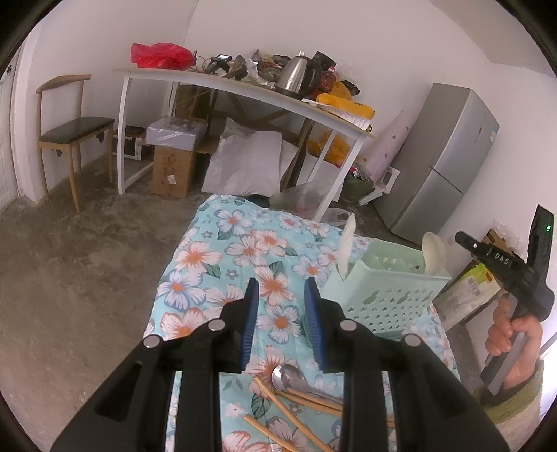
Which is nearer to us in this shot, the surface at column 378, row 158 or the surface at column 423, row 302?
the surface at column 423, row 302
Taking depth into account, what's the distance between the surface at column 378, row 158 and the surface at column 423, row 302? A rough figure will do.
1967 millimetres
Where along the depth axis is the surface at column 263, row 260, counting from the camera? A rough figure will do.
337 millimetres
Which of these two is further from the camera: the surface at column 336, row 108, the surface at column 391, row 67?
the surface at column 391, row 67
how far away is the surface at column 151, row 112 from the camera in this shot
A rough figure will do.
1499 millimetres
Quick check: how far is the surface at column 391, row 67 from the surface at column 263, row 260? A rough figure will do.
2229 millimetres
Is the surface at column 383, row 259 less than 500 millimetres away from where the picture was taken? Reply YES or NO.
YES
